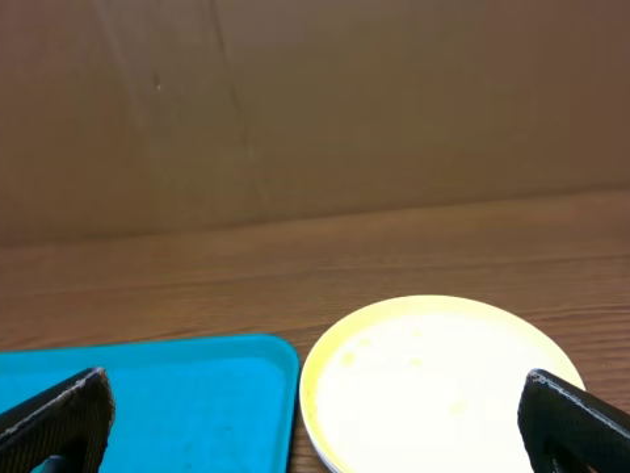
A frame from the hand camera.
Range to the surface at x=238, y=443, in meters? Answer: I'd estimate 0.300 meters.
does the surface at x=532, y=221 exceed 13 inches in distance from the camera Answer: Yes
